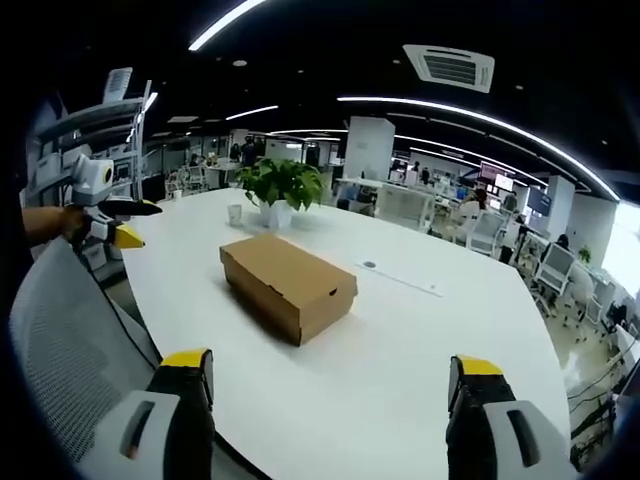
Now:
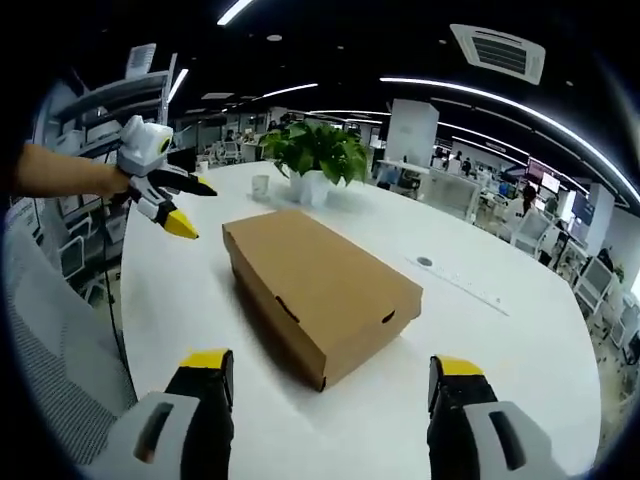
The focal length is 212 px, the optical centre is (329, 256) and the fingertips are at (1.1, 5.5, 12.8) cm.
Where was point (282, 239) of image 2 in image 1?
[265, 254]
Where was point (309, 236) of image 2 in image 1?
[282, 251]
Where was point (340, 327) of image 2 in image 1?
[306, 296]
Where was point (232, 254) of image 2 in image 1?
[227, 267]
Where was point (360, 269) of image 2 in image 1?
[316, 268]
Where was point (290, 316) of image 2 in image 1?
[277, 293]
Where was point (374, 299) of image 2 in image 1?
[324, 282]
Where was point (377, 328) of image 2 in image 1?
[328, 299]
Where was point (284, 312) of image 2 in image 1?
[273, 292]
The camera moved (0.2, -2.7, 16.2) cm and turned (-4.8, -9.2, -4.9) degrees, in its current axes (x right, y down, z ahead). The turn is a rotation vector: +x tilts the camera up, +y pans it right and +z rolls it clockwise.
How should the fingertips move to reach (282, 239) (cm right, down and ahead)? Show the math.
In image 1: (265, 254)
Lens distortion: too large to triangulate
Estimated depth ≈ 30.2 cm
Right of the camera = (x − centre x) × depth / focal length = (282 − 329) × 30.2 / 212 = -6.7 cm
Down from the camera = (y − centre y) × depth / focal length = (239 − 256) × 30.2 / 212 = -2.4 cm
From the fingertips = (right, down, depth) − fingertips = (-6.7, -2.4, 30.2) − (1.1, 5.5, 12.8) = (-7.8, -7.9, 17.4) cm
Between the fingers? no
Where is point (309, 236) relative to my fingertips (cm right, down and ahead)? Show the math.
In image 1: (282, 251)
Lens distortion: small
Corrected for the turn = (282, 251) rotated by (4.8, 9.2, 4.9) degrees = (318, 231)
Shift in x = 318 − 309 = 9 px, too small to triangulate
Estimated depth ≈ 31.8 cm
Right of the camera = (x − centre x) × depth / focal length = (309 − 329) × 31.8 / 212 = -3.0 cm
Down from the camera = (y − centre y) × depth / focal length = (236 − 256) × 31.8 / 212 = -3.0 cm
From the fingertips = (right, down, depth) − fingertips = (-3.0, -3.0, 31.8) − (1.1, 5.5, 12.8) = (-4.1, -8.5, 19.0) cm
Between the fingers? no
